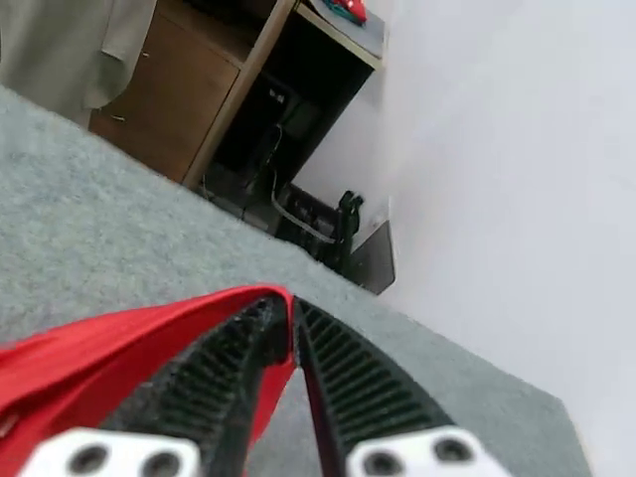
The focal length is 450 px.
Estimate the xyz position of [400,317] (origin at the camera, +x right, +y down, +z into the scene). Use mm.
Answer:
(93, 90, 475)

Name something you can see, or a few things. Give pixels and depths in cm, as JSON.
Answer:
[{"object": "grey-covered desk", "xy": [79, 219], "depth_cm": 36.3}, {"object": "plain white wall", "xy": [497, 150], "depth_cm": 101.1}, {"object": "dark shelf", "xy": [297, 88], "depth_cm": 155.6}, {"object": "wooden cabinet", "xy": [189, 88], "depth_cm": 100.9}]

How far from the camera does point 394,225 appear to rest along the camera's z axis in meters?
1.321

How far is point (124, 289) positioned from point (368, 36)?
133.1 centimetres

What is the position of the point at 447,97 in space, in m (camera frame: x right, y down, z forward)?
(0.397, -0.394, 1.328)

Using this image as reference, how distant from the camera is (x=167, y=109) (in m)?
1.036

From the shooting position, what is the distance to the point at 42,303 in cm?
30.2

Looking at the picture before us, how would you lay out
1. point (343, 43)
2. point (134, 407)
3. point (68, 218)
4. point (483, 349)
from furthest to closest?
1. point (343, 43)
2. point (483, 349)
3. point (68, 218)
4. point (134, 407)

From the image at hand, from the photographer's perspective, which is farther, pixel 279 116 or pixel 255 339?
pixel 279 116

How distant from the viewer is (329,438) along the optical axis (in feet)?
0.289

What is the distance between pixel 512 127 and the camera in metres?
1.002

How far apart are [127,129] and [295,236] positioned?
0.694 meters

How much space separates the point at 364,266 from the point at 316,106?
2.015 ft

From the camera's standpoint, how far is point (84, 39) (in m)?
0.640

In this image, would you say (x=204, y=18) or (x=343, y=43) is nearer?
(x=204, y=18)

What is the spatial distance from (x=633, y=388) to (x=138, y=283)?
1.786 feet

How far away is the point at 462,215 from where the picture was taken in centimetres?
102.3

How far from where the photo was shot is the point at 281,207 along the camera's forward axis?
1657 mm
